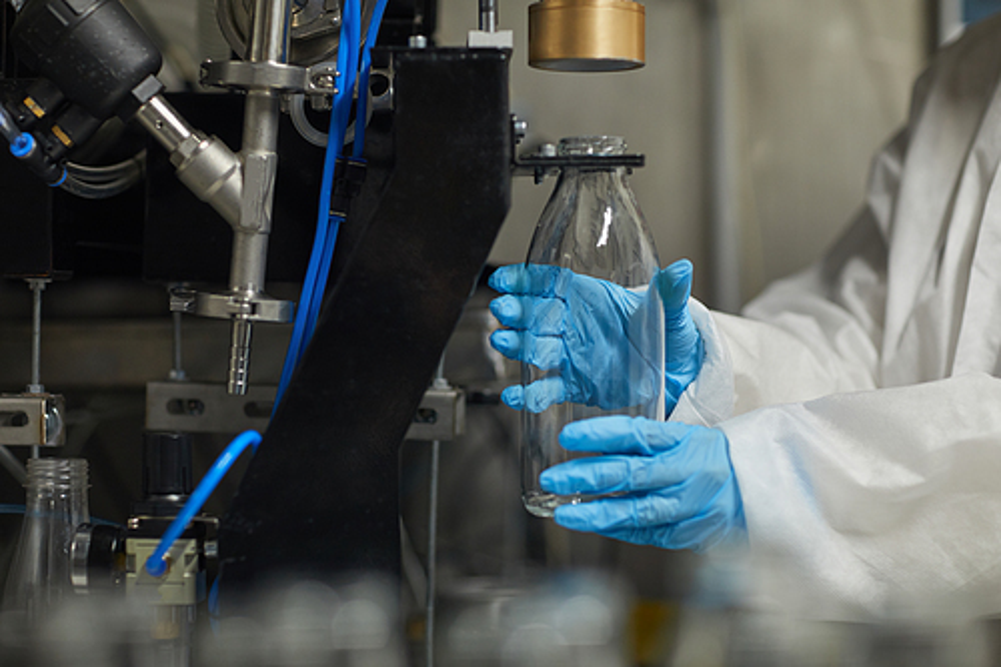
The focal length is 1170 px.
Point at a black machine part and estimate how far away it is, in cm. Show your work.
Position in the image: (379, 325)
Edges: (279, 577), (483, 49)
Size in the image = √((483 - 279)² + (577 - 49)²) = 566 px
Physical size ≈ 33.7 cm
Depth = focal length × physical size / size in the image = 1170 × 33.7 / 566 = 69.7 cm
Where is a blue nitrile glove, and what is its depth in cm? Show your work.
Position in the image: (591, 335)
Edges: (495, 331), (701, 345)
Size in the image = √((701 - 495)² + (345 - 331)²) = 206 px
Physical size ≈ 16.0 cm
Depth = focal length × physical size / size in the image = 1170 × 16.0 / 206 = 90.9 cm
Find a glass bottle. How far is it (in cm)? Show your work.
Position in the image: (601, 253)
Edges: (573, 501), (609, 137)
Size in the image = √((609 - 573)² + (501 - 137)²) = 366 px
Physical size ≈ 26.7 cm
Depth = focal length × physical size / size in the image = 1170 × 26.7 / 366 = 85.4 cm
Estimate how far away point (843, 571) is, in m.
0.78
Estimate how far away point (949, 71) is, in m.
1.21
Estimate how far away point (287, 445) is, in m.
0.69
